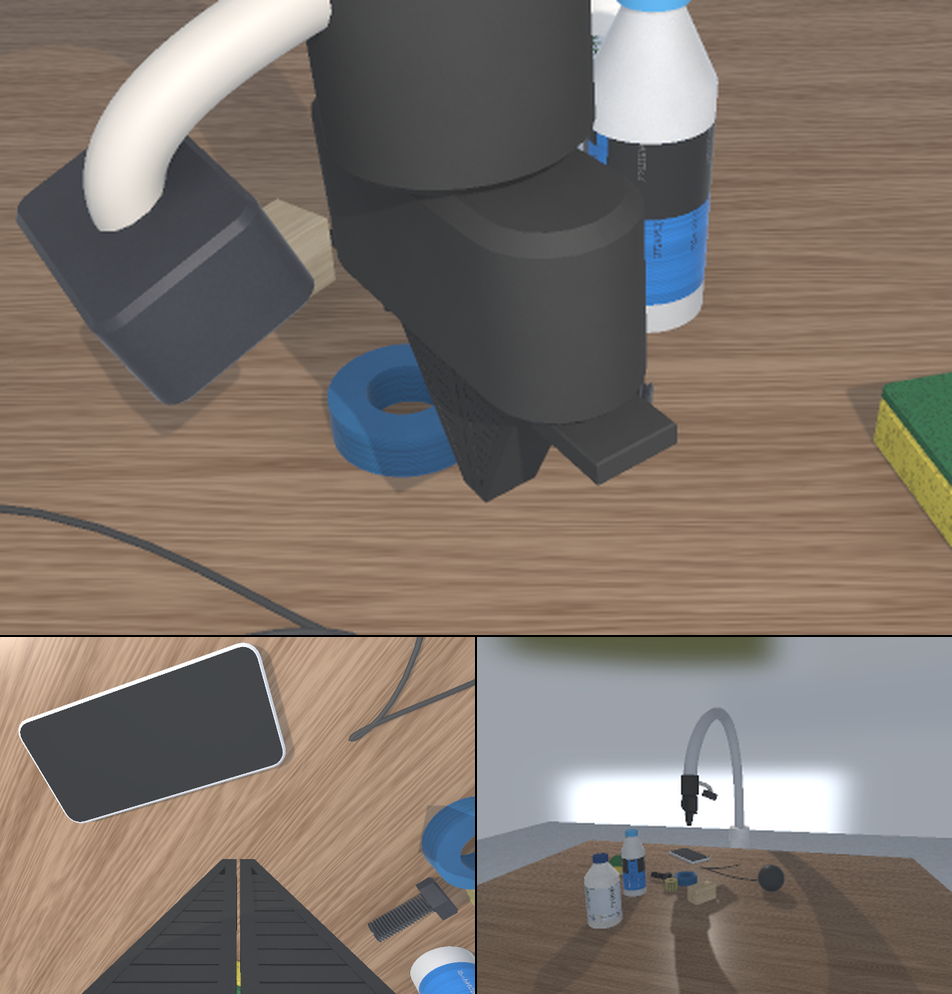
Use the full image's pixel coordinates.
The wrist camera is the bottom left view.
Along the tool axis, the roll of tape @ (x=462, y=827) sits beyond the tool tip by 10 cm.
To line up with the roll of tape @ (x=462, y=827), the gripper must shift right.
